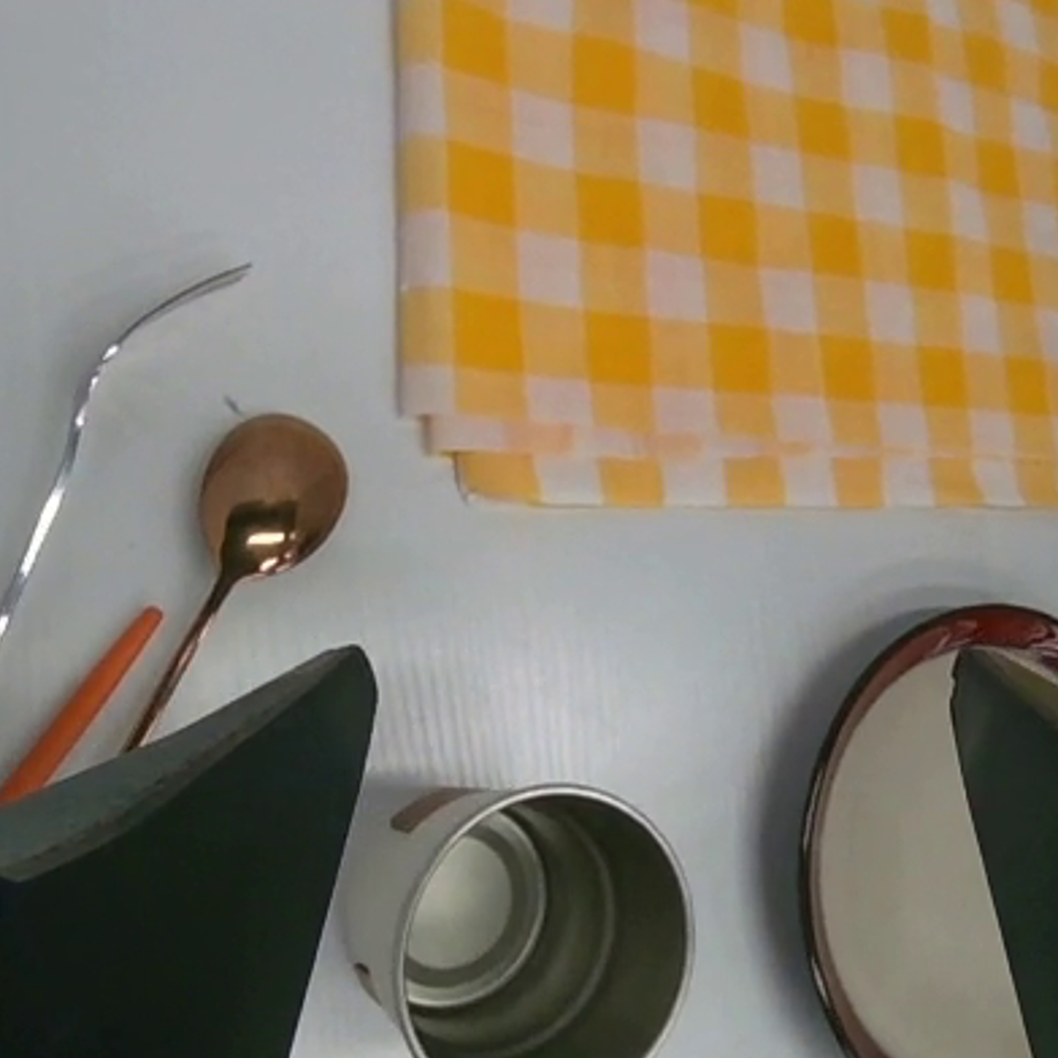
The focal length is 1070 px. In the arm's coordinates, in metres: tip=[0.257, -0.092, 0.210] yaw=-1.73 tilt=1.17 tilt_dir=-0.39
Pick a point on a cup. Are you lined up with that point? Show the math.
Cup: at (515, 921)
Going straight down, the gripper lands at: (351, 730)
Offset right in the picture ≈ 0.054 m
Offset up in the picture ≈ -0.057 m
Picture right, in the arm's axes = (cos(yaw), sin(yaw)) = (cos(-1.73), sin(-1.73)) = (-0.159, -0.987)
Picture up, in the arm's axes = (-sin(yaw), cos(yaw)) = (0.987, -0.159)
Move = offset right × picture right + offset up × picture up = 0.054 × (-0.159, -0.987) + (-0.057) × (0.987, -0.159) = (-0.065, -0.044) m
New position = tip + move = (0.257, -0.092) + (-0.065, -0.044) = (0.192, -0.136) m
Length of the move = √((-0.065)² + (-0.044)²) = 0.078 m
Lined up (within 0.02 m)? 0.078 ≥ 0.02, so no
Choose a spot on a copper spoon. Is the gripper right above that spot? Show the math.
Copper spoon: at (274, 483)
Going straight down, the gripper lands at: (351, 730)
Offset right in the picture ≈ -0.029 m
Offset up in the picture ≈ 0.069 m
Picture right, in the arm's axes = (cos(yaw), sin(yaw)) = (cos(-1.73), sin(-1.73)) = (-0.159, -0.987)
Picture up, in the arm's axes = (-sin(yaw), cos(yaw)) = (0.987, -0.159)
Move = offset right × picture right + offset up × picture up = -0.029 × (-0.159, -0.987) + 0.069 × (0.987, -0.159) = (0.073, 0.018) m
New position = tip + move = (0.257, -0.092) + (0.073, 0.018) = (0.330, -0.074) m
Length of the move = √(0.073² + 0.018²) = 0.075 m
Lined up (within 0.02 m)? 0.075 ≥ 0.02, so no
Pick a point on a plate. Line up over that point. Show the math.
Plate: at (907, 951)
Going straight down, the gripper lands at: (351, 730)
Offset right in the picture ≈ 0.208 m
Offset up in the picture ≈ -0.076 m
Picture right, in the arm's axes = (cos(yaw), sin(yaw)) = (cos(-1.73), sin(-1.73)) = (-0.159, -0.987)
Picture up, in the arm's axes = (-sin(yaw), cos(yaw)) = (0.987, -0.159)
Move = offset right × picture right + offset up × picture up = 0.208 × (-0.159, -0.987) + (-0.076) × (0.987, -0.159) = (-0.108, -0.193) m
New position = tip + move = (0.257, -0.092) + (-0.108, -0.193) = (0.149, -0.285) m
Length of the move = √((-0.108)² + (-0.193)²) = 0.221 m
Lined up before the move (within 0.02 m)? 0.221 ≥ 0.02, so no
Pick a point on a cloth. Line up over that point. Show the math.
Cloth: at (810, 198)
Going straight down, the gripper lands at: (351, 730)
Offset right in the picture ≈ 0.166 m
Offset up in the picture ≈ 0.216 m
Picture right, in the arm's axes = (cos(yaw), sin(yaw)) = (cos(-1.73), sin(-1.73)) = (-0.159, -0.987)
Picture up, in the arm's axes = (-sin(yaw), cos(yaw)) = (0.987, -0.159)
Move = offset right × picture right + offset up × picture up = 0.166 × (-0.159, -0.987) + 0.216 × (0.987, -0.159) = (0.187, -0.198) m
New position = tip + move = (0.257, -0.092) + (0.187, -0.198) = (0.444, -0.290) m
Length of the move = √(0.187² + (-0.198)²) = 0.272 m
Lined up before the move (within 0.02 m)? 0.272 ≥ 0.02, so no
